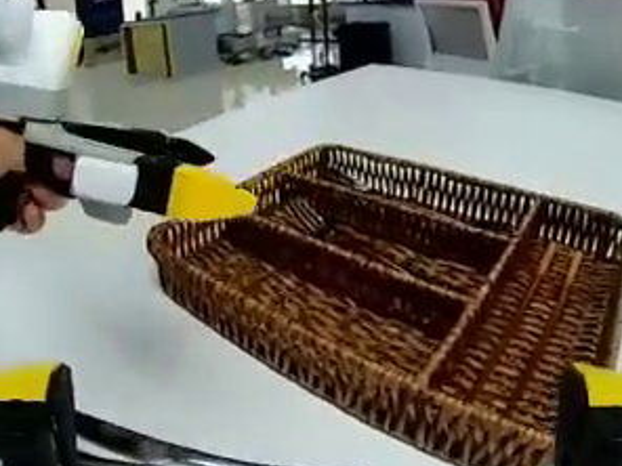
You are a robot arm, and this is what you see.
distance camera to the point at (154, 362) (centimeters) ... 30.0
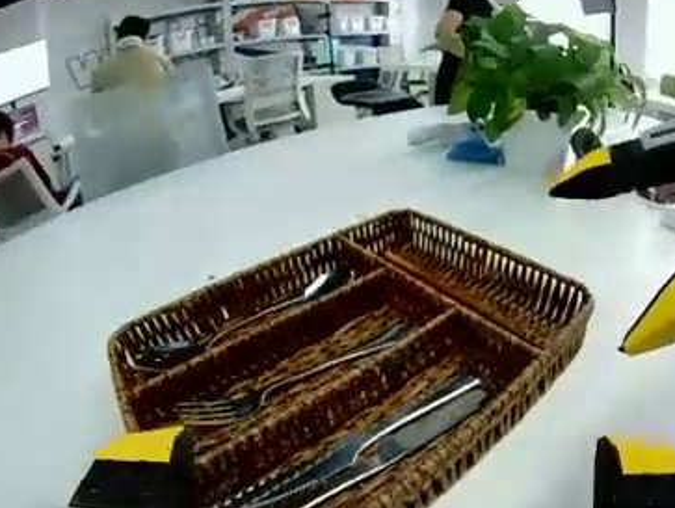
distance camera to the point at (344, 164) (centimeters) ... 79.5
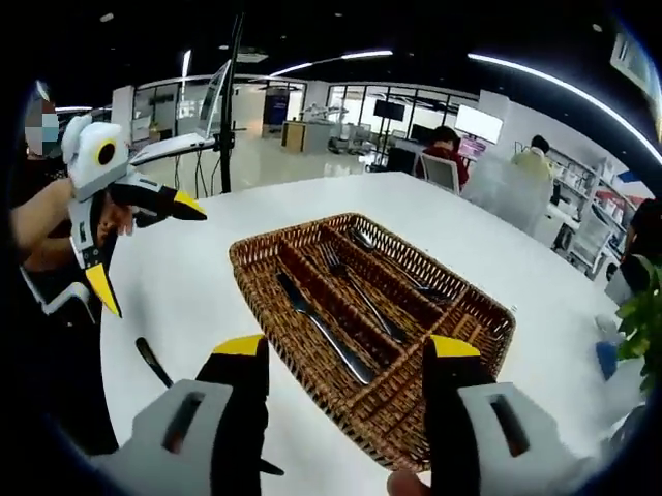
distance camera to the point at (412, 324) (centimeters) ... 26.4
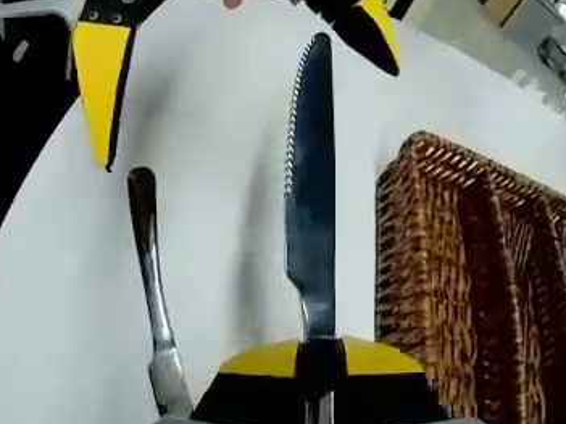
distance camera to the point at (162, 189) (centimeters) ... 21.1
